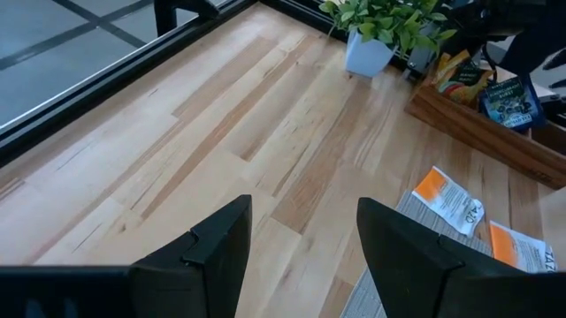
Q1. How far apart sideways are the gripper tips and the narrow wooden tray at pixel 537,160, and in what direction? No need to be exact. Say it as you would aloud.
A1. Right: thirty-four centimetres

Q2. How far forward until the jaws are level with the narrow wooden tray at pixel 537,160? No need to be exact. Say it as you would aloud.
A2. Twenty-seven centimetres

